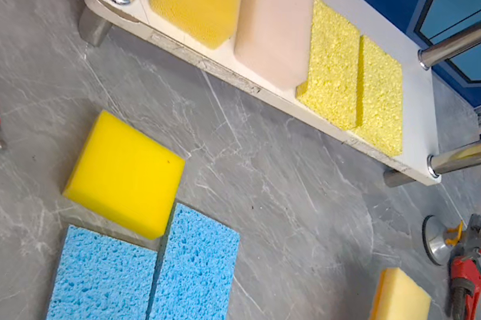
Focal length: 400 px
If you spun the picture half a turn, which of the bright yellow sponge at (378, 71) or the yellow foam sponge at (124, 181) would sit higher in the frame?
The yellow foam sponge

With 12 o'clock as straight ahead, which is closer to the direction of the yellow foam sponge at (124, 181) for a viewer in front of the camera looking back at it: 9 o'clock or 3 o'clock?
3 o'clock

Which edge of the photo, left or right, is the bright yellow sponge at (378, 71) nearer to?
Right

If the bright yellow sponge at (378, 71) were pushed a little toward the left edge of the frame, would it get farther from the centre?
No

Does dragging the yellow foam sponge at (124, 181) rightward take it away from the middle of the image?
No

If the photo were flipped upside down, which of the yellow foam sponge at (124, 181) or the bright yellow sponge at (378, 71) would end up nearer the bottom edge?
The bright yellow sponge

